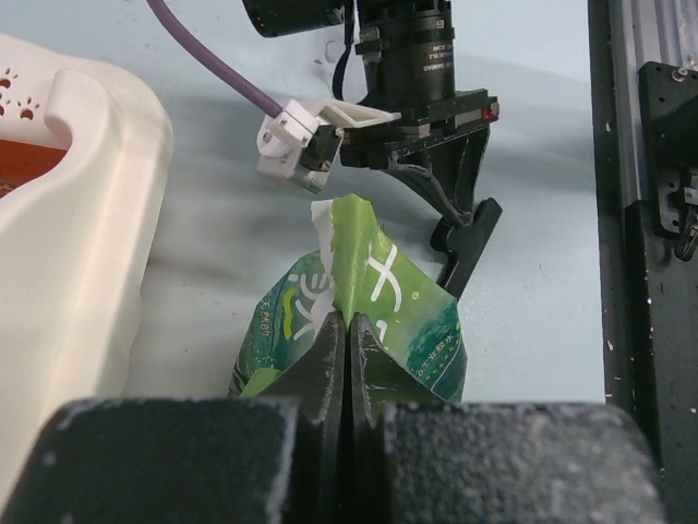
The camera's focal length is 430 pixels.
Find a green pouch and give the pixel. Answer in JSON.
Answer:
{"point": [404, 306]}
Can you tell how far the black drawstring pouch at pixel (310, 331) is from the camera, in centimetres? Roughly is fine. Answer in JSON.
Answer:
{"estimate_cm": null}
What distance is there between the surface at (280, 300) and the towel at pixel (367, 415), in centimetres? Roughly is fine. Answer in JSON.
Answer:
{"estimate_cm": null}
